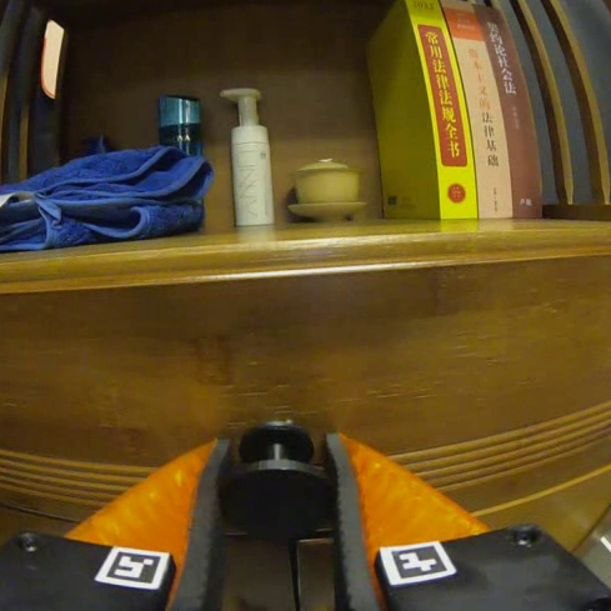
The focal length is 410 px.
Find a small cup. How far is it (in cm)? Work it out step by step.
Location: (325, 179)
Opposite edges: (295, 181), (359, 181)
Apparent size = 359 - 295 = 64 px
True size ≈ 7.4 cm
Depth = focal length × true size / apparent size = 410 × 7.4 / 64 = 47.4 cm
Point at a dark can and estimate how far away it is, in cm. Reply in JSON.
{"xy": [175, 108], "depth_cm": 45.1}
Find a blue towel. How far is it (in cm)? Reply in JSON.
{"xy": [120, 195], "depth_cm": 27.3}
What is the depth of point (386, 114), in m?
0.455
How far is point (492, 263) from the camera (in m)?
0.149
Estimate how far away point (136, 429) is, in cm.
15.6
